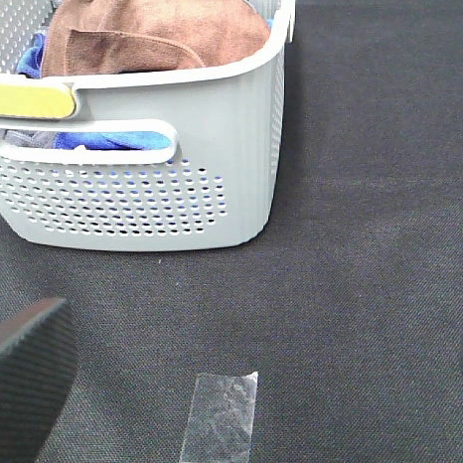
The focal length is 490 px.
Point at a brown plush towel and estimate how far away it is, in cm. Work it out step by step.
Location: (151, 25)
Edges: (48, 31), (266, 25)
Size in pixels = sqrt((266 - 48)^2 + (31 - 25)^2) = 218 px
Physical size ≈ 20.3 cm
Distance from the camera = focal length * physical size / size in pixels = 490 * 20.3 / 218 = 45.6 cm
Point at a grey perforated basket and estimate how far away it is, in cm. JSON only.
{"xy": [133, 190], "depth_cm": 34.6}
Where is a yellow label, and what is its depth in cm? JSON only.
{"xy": [12, 93], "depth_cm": 26.4}
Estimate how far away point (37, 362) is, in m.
0.101
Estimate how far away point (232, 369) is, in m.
0.356
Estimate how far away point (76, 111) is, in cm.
27.1
